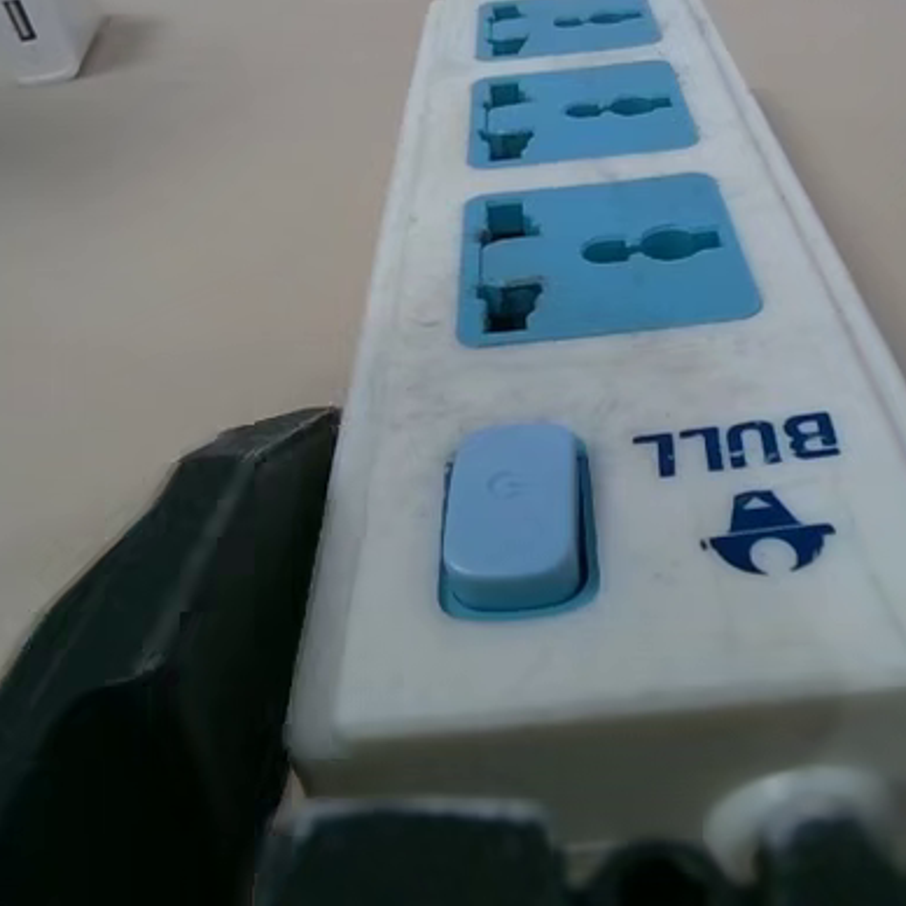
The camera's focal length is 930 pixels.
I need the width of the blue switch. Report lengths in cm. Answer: 1.1 centimetres
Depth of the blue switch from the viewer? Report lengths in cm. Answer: 7.0 centimetres
